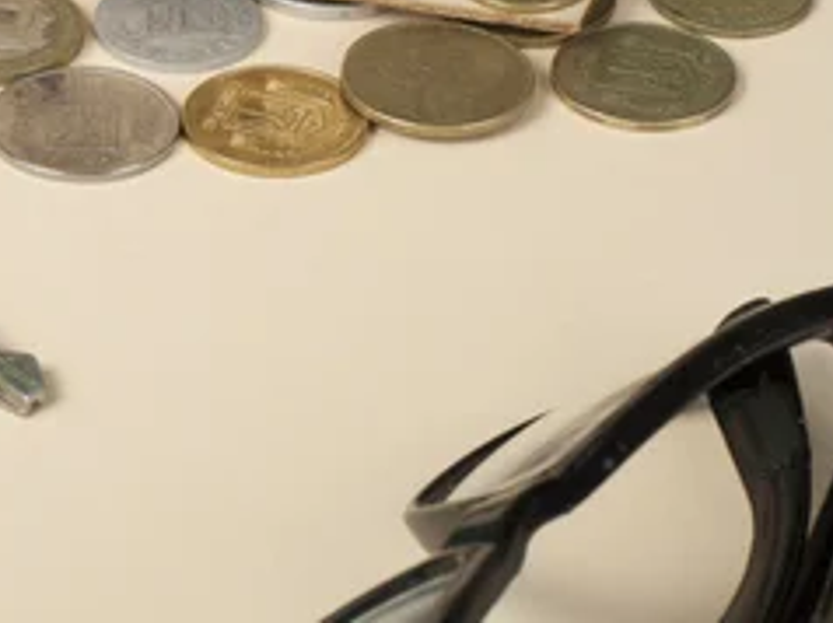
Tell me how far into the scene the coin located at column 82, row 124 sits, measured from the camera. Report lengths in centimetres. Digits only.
65
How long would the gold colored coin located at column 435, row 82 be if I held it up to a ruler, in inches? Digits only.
1
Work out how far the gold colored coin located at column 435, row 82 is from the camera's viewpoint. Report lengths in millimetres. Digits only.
654
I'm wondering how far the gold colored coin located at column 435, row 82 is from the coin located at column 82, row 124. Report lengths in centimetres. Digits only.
5
